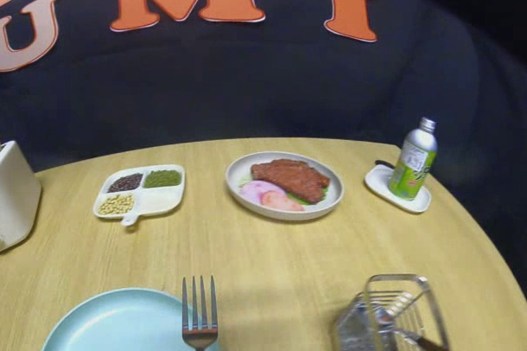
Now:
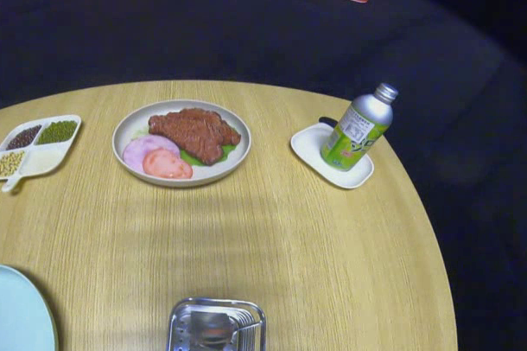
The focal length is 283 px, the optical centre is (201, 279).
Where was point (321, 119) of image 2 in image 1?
[377, 162]
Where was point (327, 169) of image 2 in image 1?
[399, 200]
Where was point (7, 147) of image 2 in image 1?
[109, 190]
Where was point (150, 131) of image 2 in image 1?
[255, 178]
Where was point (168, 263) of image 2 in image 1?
[309, 281]
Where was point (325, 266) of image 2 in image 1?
[427, 272]
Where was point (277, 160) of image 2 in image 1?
[361, 197]
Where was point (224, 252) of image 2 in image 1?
[352, 269]
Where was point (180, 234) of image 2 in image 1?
[312, 258]
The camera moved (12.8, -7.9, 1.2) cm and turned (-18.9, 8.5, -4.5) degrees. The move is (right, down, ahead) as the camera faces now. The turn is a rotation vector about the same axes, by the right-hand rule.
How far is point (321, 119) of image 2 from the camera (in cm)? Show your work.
Match in image 1: (377, 162)
Lens distortion: too large to triangulate
Depth by eye ≈ 41.5 cm
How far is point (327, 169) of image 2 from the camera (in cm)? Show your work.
Match in image 1: (399, 200)
Lens distortion: too large to triangulate
Depth by eye ≈ 37.2 cm
